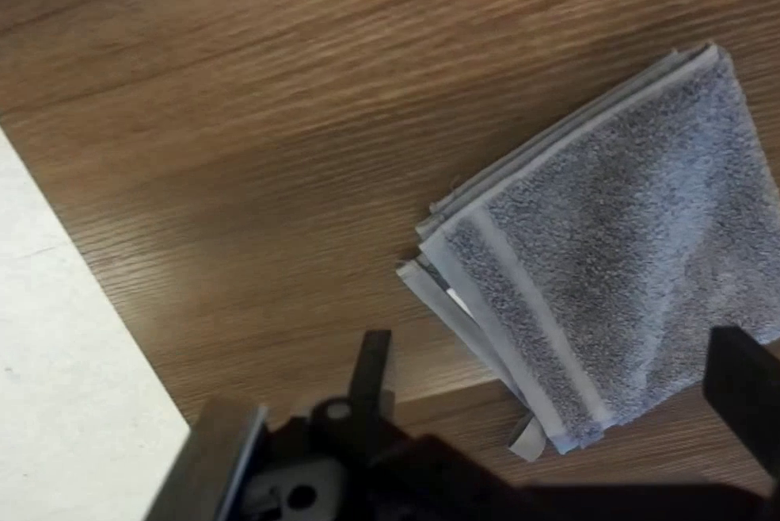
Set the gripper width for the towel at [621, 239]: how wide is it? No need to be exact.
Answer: 8 inches
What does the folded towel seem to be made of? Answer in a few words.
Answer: Soft terry fabric
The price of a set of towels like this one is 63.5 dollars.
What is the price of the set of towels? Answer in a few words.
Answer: 63.5 dollars
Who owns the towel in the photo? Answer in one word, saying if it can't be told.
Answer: Unknown
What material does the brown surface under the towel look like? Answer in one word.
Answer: Wood
